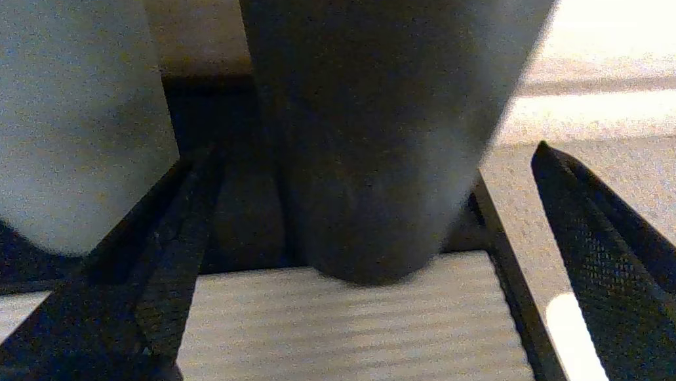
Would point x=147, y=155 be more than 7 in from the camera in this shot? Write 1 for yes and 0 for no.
0
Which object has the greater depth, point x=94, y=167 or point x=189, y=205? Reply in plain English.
Point x=94, y=167 is further.
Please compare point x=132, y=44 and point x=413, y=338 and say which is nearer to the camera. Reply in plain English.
Point x=132, y=44, it seems.
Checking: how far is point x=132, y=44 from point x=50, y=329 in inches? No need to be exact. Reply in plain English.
That's roughly 3 in.
